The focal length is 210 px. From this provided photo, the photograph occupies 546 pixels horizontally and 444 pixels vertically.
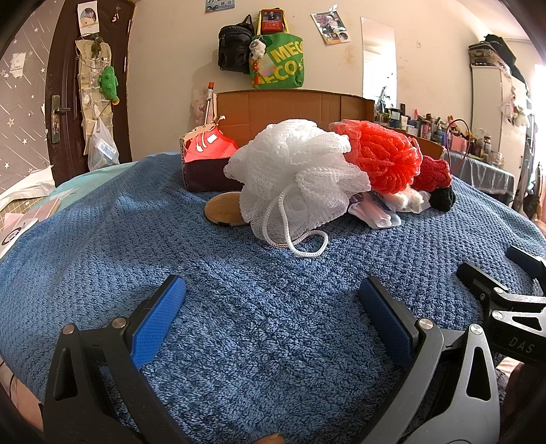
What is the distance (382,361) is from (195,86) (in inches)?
61.04

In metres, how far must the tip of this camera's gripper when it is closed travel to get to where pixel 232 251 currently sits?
0.03

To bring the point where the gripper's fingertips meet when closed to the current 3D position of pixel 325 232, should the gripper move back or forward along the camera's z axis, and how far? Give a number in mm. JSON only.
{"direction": "forward", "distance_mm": 21}

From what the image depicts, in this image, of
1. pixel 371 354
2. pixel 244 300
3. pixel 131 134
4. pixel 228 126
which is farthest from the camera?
pixel 131 134

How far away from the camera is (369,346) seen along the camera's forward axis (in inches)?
2.85

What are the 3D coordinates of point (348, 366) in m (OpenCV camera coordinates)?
(0.031, 0.060, 0.065)

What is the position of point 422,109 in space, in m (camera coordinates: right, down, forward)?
(1.246, -0.889, 1.217)

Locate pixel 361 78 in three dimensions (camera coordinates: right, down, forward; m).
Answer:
(0.645, -0.991, 1.148)

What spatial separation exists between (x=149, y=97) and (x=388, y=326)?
1706mm

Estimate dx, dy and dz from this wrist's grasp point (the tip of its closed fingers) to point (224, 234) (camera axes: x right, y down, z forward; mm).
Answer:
(-35, -23, 25)

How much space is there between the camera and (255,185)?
5.25 inches

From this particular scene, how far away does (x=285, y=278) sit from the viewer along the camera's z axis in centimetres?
11.5

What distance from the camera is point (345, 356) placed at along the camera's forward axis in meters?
0.07

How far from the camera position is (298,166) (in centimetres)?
12.3

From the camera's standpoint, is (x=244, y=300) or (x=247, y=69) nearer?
(x=244, y=300)

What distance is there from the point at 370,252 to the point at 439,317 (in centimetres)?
6.8

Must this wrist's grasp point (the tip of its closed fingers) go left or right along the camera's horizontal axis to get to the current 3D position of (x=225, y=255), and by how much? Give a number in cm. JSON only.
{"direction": "left", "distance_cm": 3.0}

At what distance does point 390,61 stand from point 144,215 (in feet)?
5.88

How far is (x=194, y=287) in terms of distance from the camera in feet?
0.35

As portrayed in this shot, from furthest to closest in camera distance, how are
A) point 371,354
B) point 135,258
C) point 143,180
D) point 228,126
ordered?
point 228,126, point 143,180, point 135,258, point 371,354

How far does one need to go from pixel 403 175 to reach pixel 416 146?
1.14 inches

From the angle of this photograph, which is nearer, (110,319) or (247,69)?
(110,319)

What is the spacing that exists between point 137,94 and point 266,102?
1402 millimetres

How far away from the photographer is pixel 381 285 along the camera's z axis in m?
0.09

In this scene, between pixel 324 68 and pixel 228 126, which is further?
pixel 324 68

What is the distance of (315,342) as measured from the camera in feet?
0.26

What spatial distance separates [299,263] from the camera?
126mm
